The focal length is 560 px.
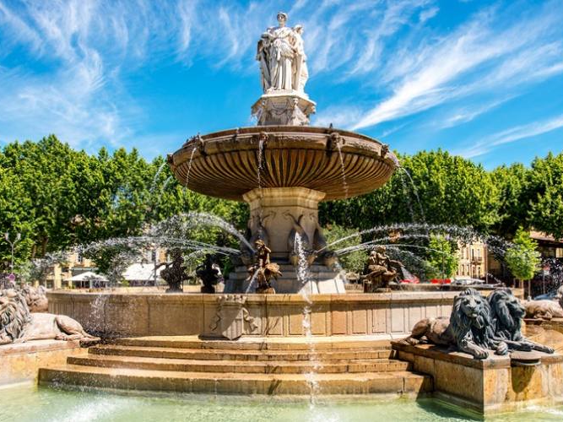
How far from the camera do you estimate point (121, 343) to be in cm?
855

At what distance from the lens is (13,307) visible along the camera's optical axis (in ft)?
27.2

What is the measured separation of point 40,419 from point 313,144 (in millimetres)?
6272

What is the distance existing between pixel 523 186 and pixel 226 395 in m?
32.3

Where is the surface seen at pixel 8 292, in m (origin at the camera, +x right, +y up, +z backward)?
(-4.04, -1.21, -8.30)

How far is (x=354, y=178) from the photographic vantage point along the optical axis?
39.5ft

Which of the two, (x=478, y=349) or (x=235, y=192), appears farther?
(x=235, y=192)

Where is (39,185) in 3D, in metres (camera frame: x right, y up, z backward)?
(-14.00, 1.49, -32.32)

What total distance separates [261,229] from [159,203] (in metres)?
20.2

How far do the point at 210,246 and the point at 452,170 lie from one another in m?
21.6

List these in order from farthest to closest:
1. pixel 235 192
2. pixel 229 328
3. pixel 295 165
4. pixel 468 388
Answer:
pixel 235 192 → pixel 295 165 → pixel 229 328 → pixel 468 388

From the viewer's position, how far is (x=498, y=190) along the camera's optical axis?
34.0m

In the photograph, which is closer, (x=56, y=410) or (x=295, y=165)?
(x=56, y=410)

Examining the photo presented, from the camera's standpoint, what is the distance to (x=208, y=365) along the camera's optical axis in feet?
24.6

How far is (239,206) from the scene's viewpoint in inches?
1365

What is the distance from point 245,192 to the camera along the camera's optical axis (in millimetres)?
12989

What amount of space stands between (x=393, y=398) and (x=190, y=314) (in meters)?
3.24

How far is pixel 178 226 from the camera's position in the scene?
3251 cm

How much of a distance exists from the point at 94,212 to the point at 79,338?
75.6 feet

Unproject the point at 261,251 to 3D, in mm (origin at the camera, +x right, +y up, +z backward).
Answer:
(-358, -708, -9897)

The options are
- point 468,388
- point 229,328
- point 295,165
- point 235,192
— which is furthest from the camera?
point 235,192

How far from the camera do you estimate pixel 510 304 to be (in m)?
7.21

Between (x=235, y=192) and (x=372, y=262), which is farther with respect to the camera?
(x=235, y=192)
